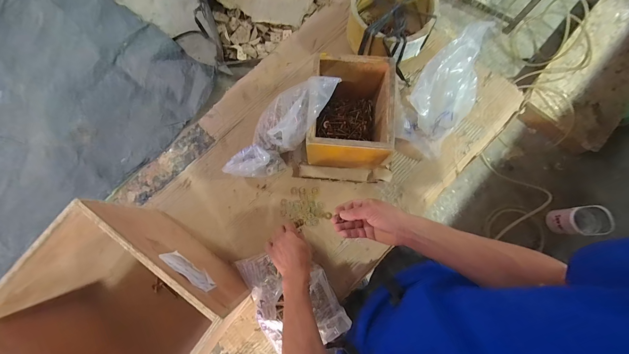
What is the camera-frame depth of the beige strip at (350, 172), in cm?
67.9
